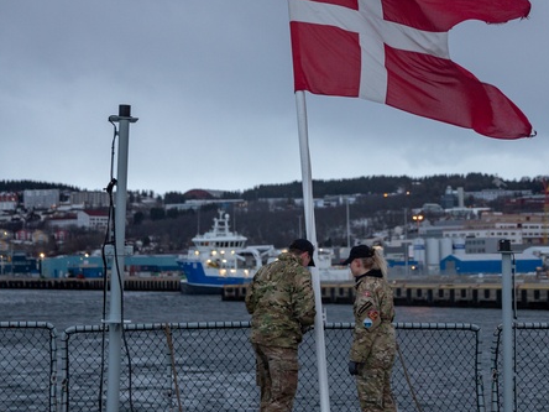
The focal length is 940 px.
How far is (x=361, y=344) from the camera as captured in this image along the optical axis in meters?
8.19

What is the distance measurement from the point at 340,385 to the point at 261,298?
19075 millimetres

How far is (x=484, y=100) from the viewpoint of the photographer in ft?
28.6

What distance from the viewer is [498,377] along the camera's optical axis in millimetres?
9622

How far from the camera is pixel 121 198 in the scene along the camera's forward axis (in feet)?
28.6

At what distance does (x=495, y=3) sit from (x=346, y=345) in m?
34.5

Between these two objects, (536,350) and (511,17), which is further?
(536,350)

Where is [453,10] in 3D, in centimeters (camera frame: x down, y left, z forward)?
(-185, -169, 875)

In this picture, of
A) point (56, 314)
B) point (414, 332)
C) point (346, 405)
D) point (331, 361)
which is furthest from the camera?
point (56, 314)

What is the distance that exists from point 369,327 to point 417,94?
2.23 m

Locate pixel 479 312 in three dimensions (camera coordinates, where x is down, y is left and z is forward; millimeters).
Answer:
(8466, -16344, 74198)

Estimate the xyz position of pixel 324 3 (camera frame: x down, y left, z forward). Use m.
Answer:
(-1.86, -0.46, 8.54)

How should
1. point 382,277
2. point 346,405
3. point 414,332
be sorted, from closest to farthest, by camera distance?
1. point 382,277
2. point 346,405
3. point 414,332

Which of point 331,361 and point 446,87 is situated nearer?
point 446,87

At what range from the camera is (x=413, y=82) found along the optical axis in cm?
873

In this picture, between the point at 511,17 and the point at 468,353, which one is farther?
the point at 468,353

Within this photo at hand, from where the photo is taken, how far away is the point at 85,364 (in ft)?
112

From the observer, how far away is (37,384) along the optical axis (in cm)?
2699

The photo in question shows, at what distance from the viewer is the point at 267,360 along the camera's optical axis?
8281 millimetres

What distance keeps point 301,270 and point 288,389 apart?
1.03 m

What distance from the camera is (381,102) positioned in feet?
27.7

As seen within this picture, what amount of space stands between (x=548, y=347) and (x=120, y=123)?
3577 cm

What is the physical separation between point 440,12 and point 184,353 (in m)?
33.5
